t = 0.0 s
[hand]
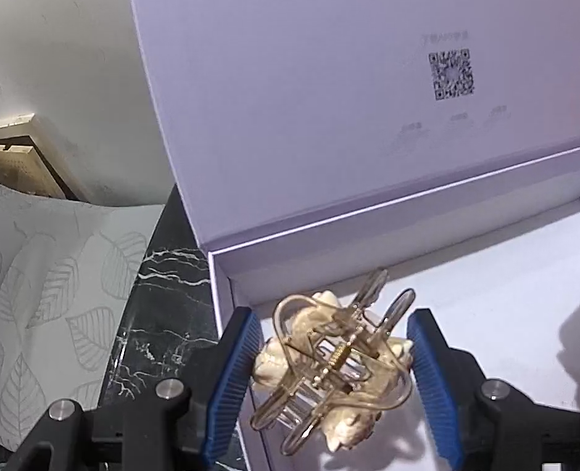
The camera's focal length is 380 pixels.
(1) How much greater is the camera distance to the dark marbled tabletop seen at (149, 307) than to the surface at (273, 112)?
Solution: 3.0 in.
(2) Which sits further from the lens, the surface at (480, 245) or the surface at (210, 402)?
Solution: The surface at (480, 245).
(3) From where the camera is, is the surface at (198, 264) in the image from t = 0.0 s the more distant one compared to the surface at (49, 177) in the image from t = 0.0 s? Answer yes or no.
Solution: No.
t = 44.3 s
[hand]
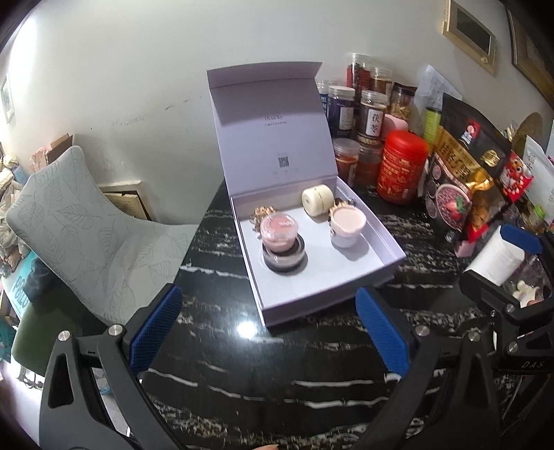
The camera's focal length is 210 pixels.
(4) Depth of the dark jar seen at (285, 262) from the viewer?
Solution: 12.2 in.
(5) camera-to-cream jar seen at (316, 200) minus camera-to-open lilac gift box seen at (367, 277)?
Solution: 4.7 in.
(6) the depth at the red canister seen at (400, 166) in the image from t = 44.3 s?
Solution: 14.5 in.
